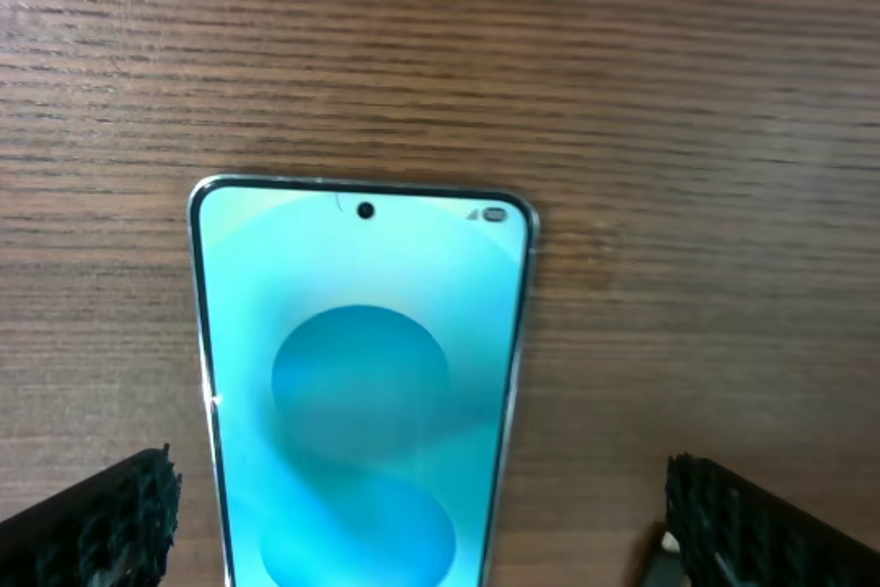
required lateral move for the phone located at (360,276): left
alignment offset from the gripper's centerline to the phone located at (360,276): left by 0.014 m, then up by 0.026 m
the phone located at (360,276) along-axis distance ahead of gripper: 0.032 m
